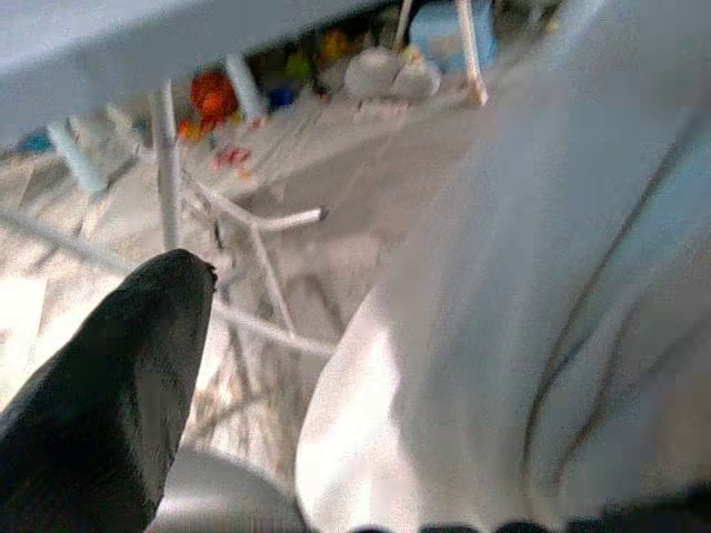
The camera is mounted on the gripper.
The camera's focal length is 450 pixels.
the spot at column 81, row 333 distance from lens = 6.8 cm
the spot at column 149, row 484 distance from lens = 6.9 cm
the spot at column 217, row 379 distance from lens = 92.9 cm
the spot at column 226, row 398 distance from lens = 90.3 cm
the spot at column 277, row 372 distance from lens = 91.3 cm
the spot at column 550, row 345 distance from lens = 8.9 cm
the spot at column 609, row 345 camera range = 8.0 cm
